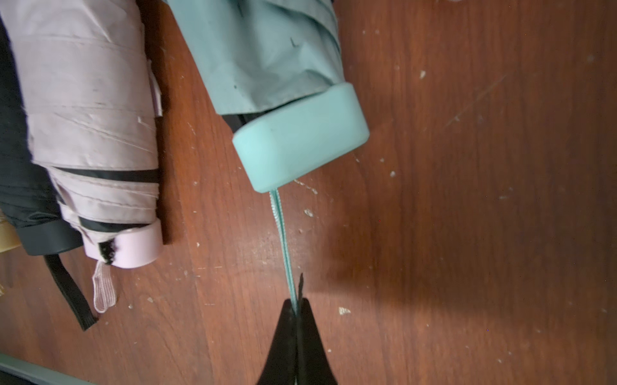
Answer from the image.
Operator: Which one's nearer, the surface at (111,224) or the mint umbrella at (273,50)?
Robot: the mint umbrella at (273,50)
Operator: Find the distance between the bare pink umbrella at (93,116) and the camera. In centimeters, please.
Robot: 10.4 centimeters
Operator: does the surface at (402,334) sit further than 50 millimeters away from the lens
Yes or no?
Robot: yes
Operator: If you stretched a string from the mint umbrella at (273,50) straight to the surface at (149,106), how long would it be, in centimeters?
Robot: 8.9 centimeters
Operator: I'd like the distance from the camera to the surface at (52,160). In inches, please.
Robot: 4.2 inches
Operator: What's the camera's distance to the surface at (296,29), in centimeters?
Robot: 7.4 centimeters
